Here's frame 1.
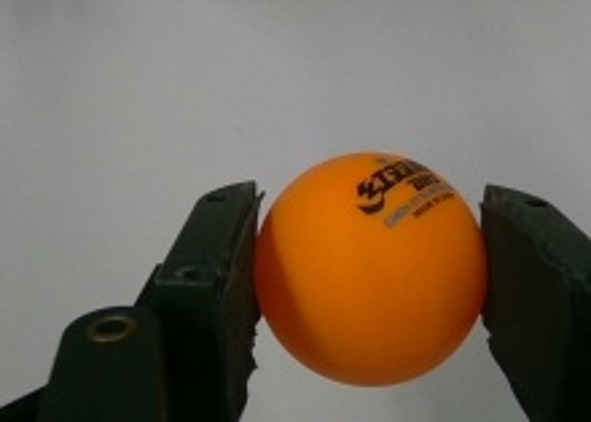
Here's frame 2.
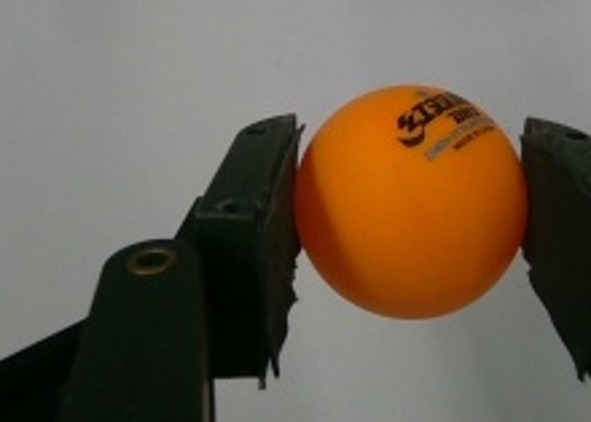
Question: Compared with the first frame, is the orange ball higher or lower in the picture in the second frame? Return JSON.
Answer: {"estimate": "higher"}

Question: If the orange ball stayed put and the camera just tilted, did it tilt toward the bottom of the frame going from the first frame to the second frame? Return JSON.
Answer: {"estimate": "yes"}

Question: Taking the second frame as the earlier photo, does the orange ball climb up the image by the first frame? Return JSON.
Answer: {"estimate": "no"}

